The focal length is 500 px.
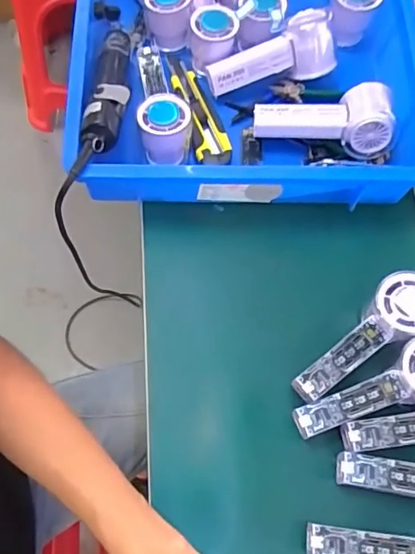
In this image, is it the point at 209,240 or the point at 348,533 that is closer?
the point at 348,533

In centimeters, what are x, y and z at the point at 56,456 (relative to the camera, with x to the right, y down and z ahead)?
(-12.5, 14.8, 39.7)

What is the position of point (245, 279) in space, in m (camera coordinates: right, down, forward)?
(0.040, 0.004, 0.583)

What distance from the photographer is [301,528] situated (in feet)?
1.47

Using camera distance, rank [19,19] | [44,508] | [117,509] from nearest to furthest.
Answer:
[117,509]
[44,508]
[19,19]

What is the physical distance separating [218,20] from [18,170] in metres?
1.22

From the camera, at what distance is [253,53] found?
0.60 metres

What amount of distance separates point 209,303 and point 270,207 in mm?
128

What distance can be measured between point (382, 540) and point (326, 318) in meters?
0.23

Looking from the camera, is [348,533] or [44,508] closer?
[348,533]

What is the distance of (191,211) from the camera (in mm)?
569

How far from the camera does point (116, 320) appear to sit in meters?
1.36

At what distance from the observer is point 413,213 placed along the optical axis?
0.57 meters

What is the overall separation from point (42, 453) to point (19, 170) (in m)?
1.43

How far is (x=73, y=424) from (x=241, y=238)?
276 mm

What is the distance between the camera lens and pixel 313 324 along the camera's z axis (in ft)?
1.88

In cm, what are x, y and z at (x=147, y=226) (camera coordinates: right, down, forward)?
(-7.1, -5.7, 57.4)

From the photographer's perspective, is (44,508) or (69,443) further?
(44,508)

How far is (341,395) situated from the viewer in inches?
17.61

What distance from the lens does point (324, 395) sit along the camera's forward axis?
450mm

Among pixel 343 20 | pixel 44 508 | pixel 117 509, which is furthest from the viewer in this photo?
pixel 343 20

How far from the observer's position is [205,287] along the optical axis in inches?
23.30

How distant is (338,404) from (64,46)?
1.90m
